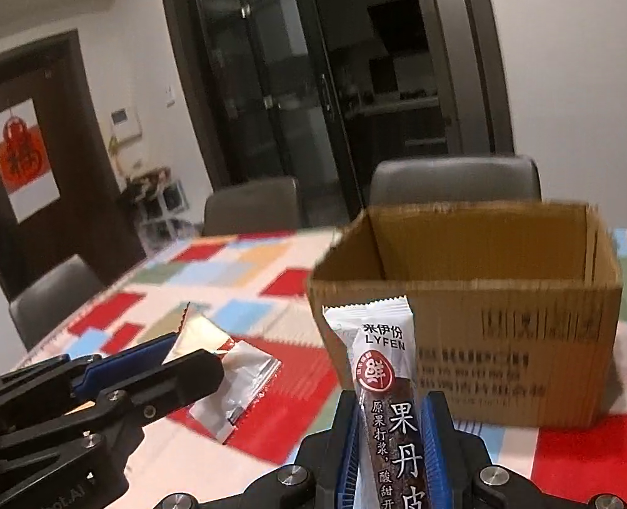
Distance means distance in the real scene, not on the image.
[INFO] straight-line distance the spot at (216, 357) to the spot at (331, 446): 0.08 metres
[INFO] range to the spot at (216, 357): 0.15 metres
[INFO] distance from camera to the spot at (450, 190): 0.73 metres
